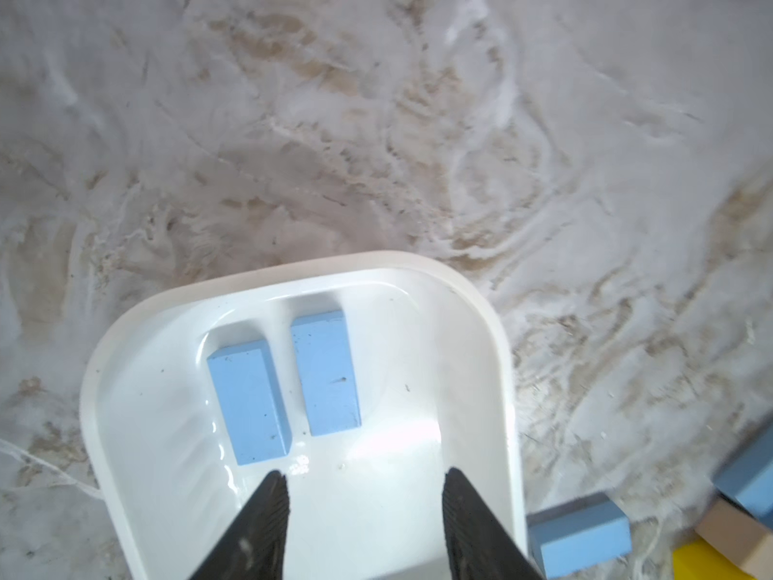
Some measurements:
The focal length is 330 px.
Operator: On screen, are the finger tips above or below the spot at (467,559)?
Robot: The finger tips appear above the spot at (467,559) in the photo.
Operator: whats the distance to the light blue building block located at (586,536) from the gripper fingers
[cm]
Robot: It measures 20.7 centimeters.
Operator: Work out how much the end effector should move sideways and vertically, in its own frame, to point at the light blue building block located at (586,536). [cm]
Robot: You'd move 14.3 centimeters right and 13.7 centimeters down.
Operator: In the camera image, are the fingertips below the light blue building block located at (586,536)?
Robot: No.
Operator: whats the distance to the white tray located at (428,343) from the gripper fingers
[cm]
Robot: It measures 10.3 centimeters.
